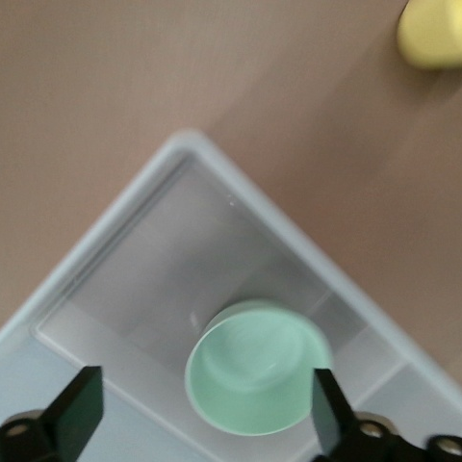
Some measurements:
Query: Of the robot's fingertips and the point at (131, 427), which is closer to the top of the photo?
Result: the robot's fingertips
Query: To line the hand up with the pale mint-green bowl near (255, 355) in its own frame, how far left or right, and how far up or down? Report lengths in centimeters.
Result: right: 3.2 centimeters / down: 6.8 centimeters
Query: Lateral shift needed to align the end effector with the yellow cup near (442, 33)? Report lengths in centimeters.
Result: right: 14.6 centimeters
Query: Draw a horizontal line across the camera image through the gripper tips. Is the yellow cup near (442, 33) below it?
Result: nope
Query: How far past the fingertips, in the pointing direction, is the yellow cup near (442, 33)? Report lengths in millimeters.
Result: 92 millimeters
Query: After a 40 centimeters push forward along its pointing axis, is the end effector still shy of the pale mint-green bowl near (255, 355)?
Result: nope
